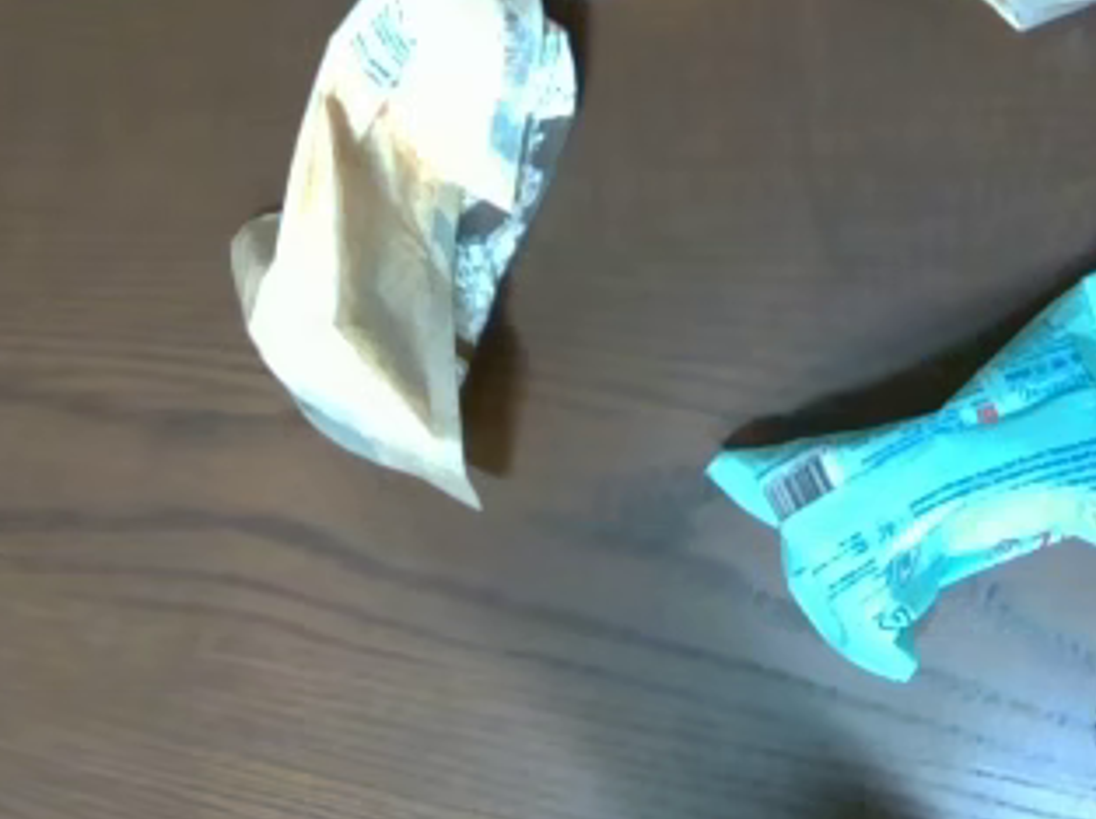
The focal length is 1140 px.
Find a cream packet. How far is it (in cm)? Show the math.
Pixel: (414, 183)
Opposite edges: (297, 140), (539, 199)
Span in the image = √((539 − 297)² + (199 − 140)²) = 249 px
True span ≈ 8.8 cm
Depth = focal length × true span / span in the image = 1140 × 8.8 / 249 = 40.3 cm
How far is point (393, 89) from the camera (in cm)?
38.3
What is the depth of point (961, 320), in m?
0.34
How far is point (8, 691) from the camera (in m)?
0.52
